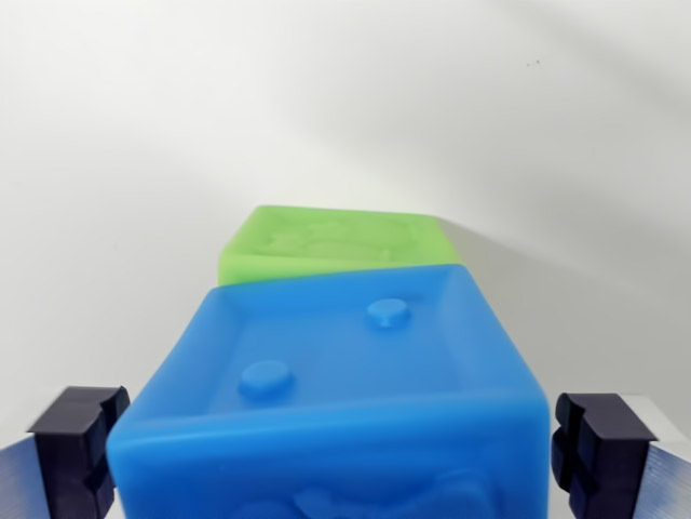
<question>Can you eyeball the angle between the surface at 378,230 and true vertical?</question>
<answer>4 deg</answer>
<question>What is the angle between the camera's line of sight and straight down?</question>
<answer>16 deg</answer>
